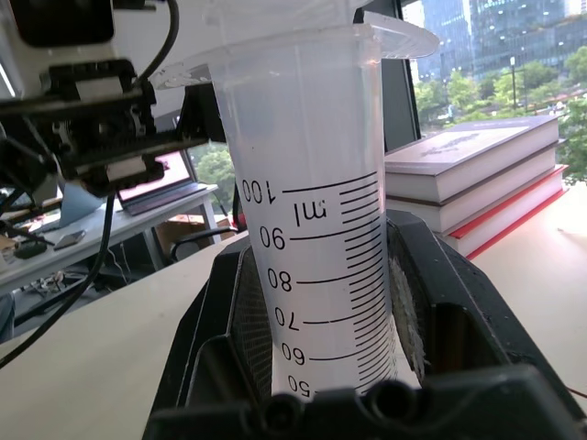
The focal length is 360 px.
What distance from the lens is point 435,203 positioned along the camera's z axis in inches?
15.07

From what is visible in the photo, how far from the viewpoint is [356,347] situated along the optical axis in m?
0.084

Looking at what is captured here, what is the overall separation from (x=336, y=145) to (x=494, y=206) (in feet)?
1.385

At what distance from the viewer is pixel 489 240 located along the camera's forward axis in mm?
425

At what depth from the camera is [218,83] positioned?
7.1 centimetres

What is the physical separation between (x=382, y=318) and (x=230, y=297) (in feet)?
0.126

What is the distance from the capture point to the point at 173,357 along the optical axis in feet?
0.201

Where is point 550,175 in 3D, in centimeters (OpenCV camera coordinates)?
(33.9, -5.7, 45.7)

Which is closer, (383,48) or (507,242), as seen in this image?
(383,48)

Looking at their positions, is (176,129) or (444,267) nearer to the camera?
(444,267)

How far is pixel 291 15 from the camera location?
0.217 feet

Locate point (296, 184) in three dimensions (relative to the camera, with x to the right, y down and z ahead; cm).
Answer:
(0.1, -0.7, 7.1)

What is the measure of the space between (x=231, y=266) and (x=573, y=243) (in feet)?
1.439

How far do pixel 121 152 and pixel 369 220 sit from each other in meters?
0.137

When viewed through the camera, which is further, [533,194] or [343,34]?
[533,194]

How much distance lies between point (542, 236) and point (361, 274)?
431 mm

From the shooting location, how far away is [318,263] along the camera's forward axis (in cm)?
7.5

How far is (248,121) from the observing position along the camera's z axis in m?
0.071

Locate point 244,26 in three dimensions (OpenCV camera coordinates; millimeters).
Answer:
(-9, -37, 68)

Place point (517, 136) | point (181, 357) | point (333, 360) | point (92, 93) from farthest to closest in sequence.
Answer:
point (517, 136)
point (92, 93)
point (333, 360)
point (181, 357)

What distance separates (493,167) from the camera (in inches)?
16.03

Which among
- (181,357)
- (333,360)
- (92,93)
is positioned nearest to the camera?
(181,357)

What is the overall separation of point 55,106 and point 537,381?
186 mm
